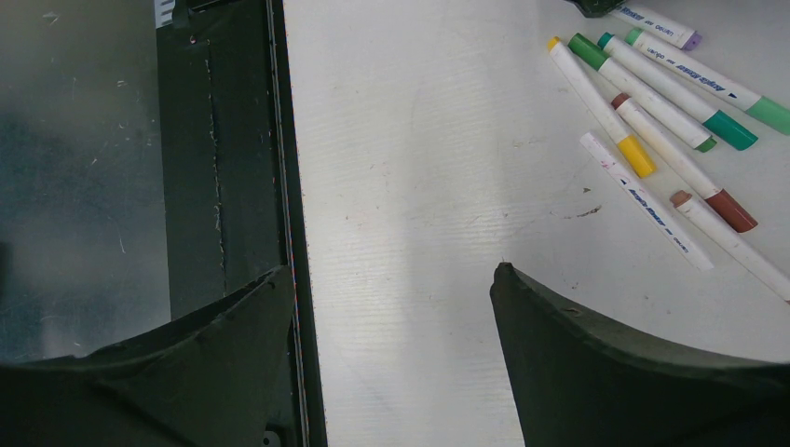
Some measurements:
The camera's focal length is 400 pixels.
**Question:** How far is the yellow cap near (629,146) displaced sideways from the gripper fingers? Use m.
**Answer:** right by 0.166

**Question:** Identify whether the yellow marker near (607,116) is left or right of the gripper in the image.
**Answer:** right

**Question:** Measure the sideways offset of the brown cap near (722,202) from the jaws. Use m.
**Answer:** right by 0.218

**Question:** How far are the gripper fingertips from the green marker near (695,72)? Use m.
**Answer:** 0.270

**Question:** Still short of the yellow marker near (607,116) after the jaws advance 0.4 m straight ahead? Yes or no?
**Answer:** no

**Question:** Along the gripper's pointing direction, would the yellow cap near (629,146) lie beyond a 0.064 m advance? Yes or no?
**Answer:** yes

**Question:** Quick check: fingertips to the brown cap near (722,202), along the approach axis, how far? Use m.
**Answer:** 0.100

